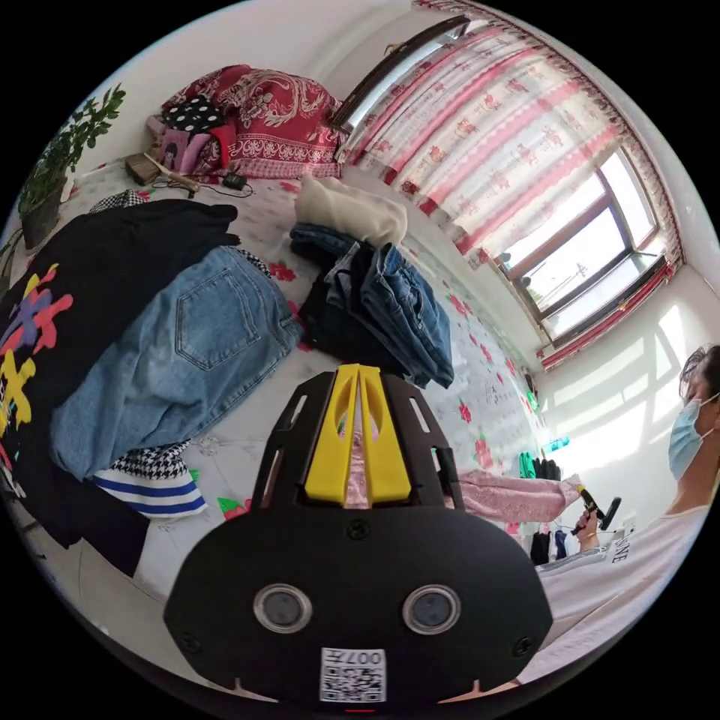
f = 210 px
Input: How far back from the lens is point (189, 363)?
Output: 25.3 cm.
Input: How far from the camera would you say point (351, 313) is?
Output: It's 45.7 cm away.
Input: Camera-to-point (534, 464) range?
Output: The camera is 87.5 cm from point (534, 464).
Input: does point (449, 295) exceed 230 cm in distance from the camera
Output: No.
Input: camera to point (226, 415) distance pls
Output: Its depth is about 31.0 cm.
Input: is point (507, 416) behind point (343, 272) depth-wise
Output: Yes.
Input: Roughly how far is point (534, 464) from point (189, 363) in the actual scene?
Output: Just about 149.0 cm.
